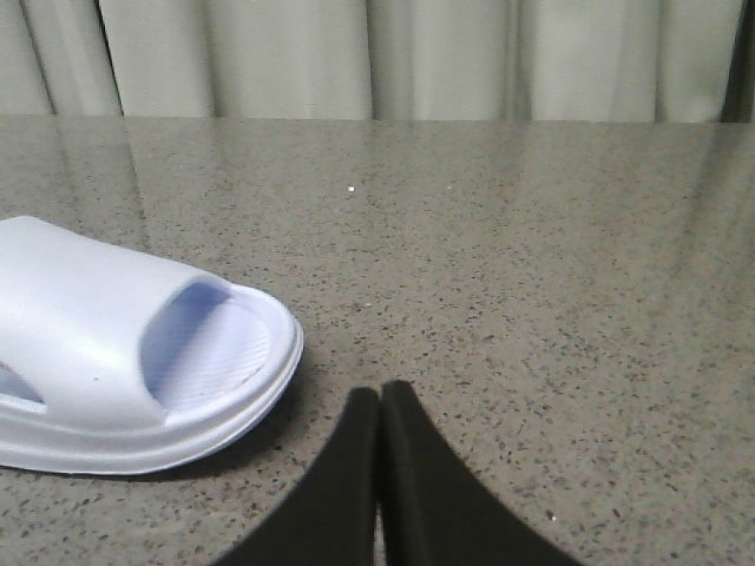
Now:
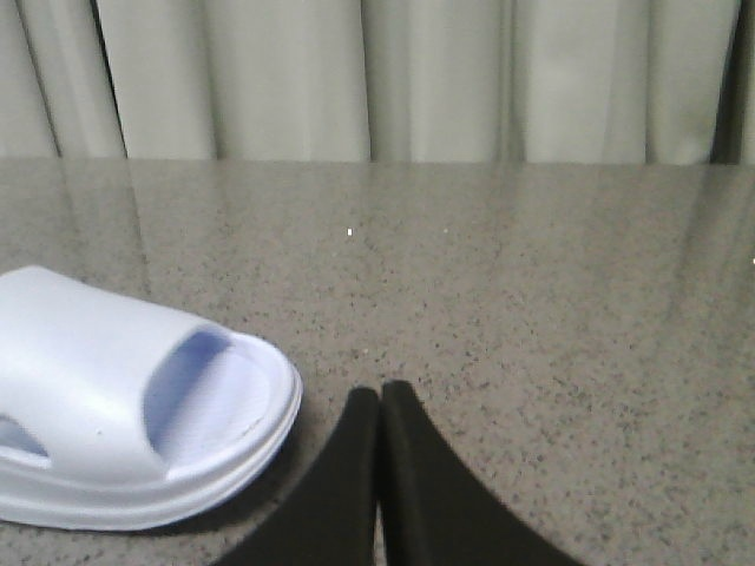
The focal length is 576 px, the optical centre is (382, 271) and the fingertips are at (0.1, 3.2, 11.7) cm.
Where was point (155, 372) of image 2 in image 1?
[151, 322]
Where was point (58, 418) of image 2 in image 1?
[54, 365]
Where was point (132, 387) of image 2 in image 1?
[129, 336]
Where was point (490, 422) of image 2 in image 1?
[494, 373]
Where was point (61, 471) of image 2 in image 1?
[59, 417]
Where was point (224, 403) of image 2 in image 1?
[223, 353]
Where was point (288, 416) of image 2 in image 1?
[289, 366]
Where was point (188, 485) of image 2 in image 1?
[186, 431]
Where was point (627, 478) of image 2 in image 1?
[634, 426]
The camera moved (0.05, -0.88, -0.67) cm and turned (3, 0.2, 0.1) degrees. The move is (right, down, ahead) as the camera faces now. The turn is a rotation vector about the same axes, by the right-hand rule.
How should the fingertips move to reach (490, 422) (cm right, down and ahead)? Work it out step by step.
Match in image 1: (494, 373)
Lens distortion: small
Corrected for the turn = (494, 373) rotated by (-3, -0.2, -0.1) degrees = (493, 404)
Shift in y = 404 - 422 = -18 px
Pixels from centre = 404 - 271 = 133 px
Depth = (focal length * move down - pixels from centre * move ahead) / shift = (576 * (-0.88) - 133 * (-0.67)) / (-18) = (-506.88 - (-89.11)) / (-18) = -417.77 / (-18) = 23.2 cm
Right of the camera = (x - centre x) * depth / focal length = (490 - 382) * 23.2 / 576 = 4.3 cm
Down from the camera = (y - centre y) * depth / focal length = (422 - 271) * 23.2 / 576 = 6.1 cm
From the fingertips = (right, down, depth) - fingertips = (4.3, 6.1, 23.2) - (0.1, 3.2, 11.7) = (4.2, 2.9, 11.5) cm
Between the fingers? no
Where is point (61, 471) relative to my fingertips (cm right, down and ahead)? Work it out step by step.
Match in image 1: (59, 417)
Lens distortion: small
Corrected for the turn = (59, 417) rotated by (-3, -0.2, -0.1) degrees = (52, 450)
Shift in y = 450 - 471 = -21 px
Pixels from centre = 450 - 271 = 179 px
Depth = (focal length * move down - pixels from centre * move ahead) / shift = (576 * (-0.88) - 179 * (-0.67)) / (-21) = (-506.88 - (-119.93)) / (-21) = -386.95 / (-21) = 18.4 cm
Right of the camera ≈ -10.1 cm
Down from the camera ≈ 6.3 cm
From the fingertips = (right, down, depth) - fingertips = (-10.1, 6.3, 18.4) - (0.1, 3.2, 11.7) = (-10.2, 3.1, 6.7) cm
Between the fingers? no
